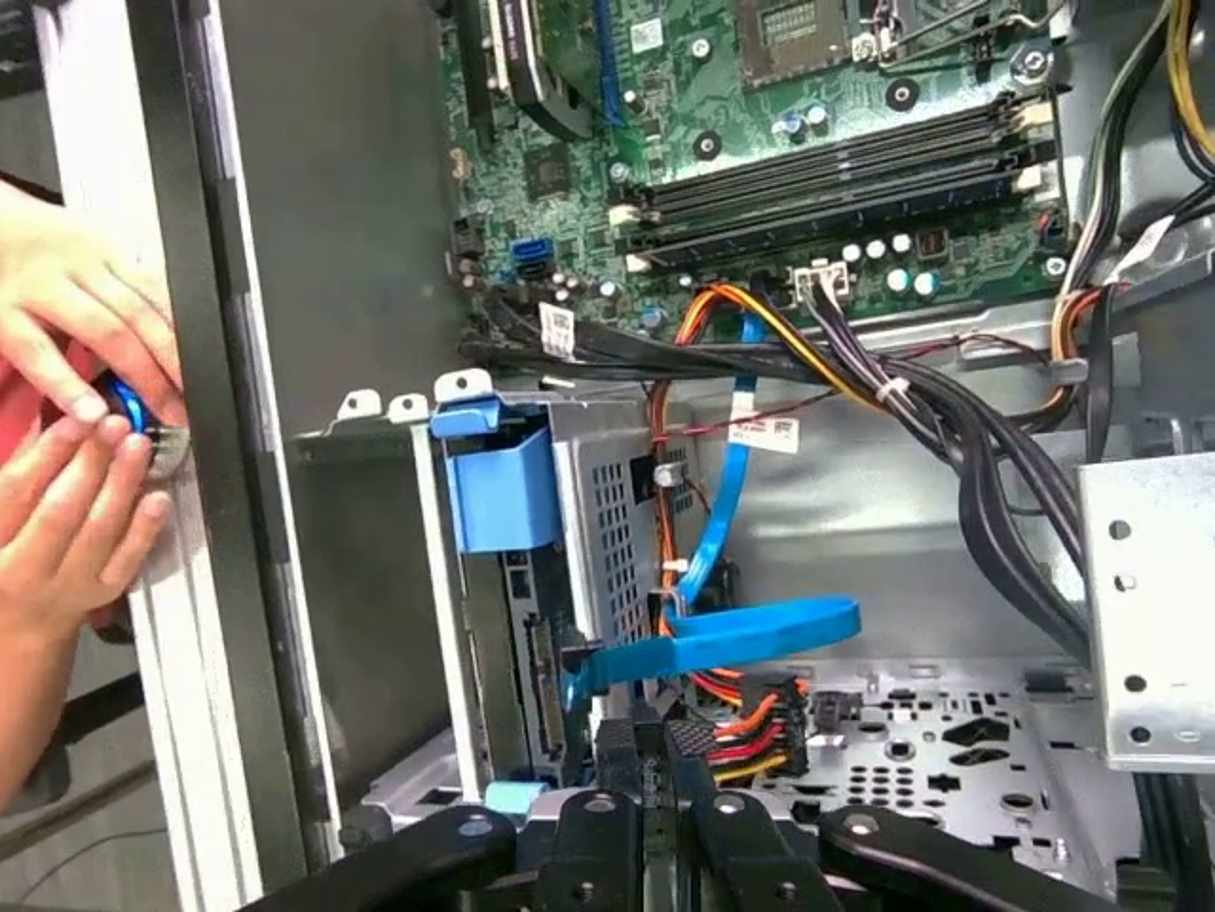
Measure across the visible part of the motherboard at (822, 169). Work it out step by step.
Real size ≈ 24.6 cm
Endpoints: (452, 169), (1058, 169)
Size in pixels = 1058 − 452 = 606 px
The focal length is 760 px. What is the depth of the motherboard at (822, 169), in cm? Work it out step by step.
Distance from the camera = focal length × real size ÷ size in pixels = 760 × 24.6 ÷ 606 = 30.9 cm
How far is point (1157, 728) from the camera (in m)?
0.14
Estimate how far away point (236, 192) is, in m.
0.21
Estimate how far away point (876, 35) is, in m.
0.28
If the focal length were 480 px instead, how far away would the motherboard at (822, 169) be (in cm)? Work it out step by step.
Distance from the camera = focal length × real size ÷ size in pixels = 480 × 24.6 ÷ 606 = 19.5 cm
